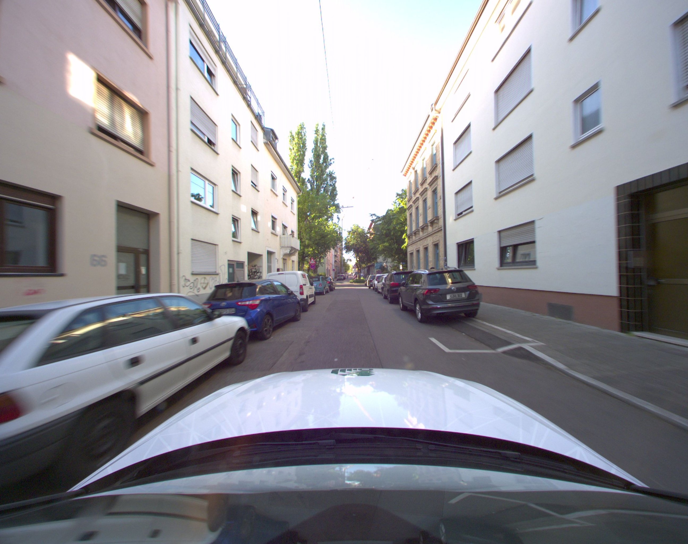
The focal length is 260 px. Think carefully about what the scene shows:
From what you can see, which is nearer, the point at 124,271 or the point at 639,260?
the point at 639,260

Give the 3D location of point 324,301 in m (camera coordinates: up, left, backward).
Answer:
(-1.80, 1.41, -15.04)

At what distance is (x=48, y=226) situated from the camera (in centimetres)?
552

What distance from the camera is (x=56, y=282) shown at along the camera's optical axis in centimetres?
538

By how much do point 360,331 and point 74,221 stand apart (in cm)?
714

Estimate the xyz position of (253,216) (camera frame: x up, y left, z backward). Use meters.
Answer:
(3.60, 6.44, -17.43)

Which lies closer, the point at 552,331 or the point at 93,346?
the point at 93,346

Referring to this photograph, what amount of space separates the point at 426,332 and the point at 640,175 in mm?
5415

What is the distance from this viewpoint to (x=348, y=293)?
2081 centimetres

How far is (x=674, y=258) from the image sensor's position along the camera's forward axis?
5403 millimetres

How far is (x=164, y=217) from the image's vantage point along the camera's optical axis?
8.49 m

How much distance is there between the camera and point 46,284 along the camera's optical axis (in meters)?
5.20

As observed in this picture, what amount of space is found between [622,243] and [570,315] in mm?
2229

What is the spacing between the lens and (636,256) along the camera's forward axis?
5344mm

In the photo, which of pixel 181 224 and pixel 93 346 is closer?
pixel 93 346

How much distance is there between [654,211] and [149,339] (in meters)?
9.16

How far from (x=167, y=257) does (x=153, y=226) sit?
1.06 m

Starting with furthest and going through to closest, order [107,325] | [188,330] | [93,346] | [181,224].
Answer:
1. [181,224]
2. [188,330]
3. [107,325]
4. [93,346]

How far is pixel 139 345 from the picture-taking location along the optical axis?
2540 mm

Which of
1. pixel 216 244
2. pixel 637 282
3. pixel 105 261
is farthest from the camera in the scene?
pixel 216 244

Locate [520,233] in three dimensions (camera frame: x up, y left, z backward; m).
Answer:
(1.24, -5.89, -8.83)

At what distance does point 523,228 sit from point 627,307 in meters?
4.00

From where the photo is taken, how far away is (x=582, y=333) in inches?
225
